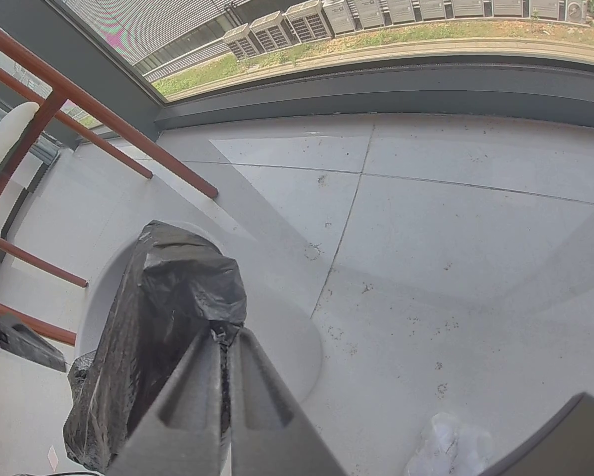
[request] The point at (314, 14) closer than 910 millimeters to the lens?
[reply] Yes.
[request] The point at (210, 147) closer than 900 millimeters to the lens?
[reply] Yes.
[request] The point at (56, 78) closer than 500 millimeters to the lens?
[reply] Yes.
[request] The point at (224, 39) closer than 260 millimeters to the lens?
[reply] No.
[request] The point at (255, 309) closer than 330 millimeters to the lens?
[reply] No.
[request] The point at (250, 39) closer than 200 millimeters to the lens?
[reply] No.
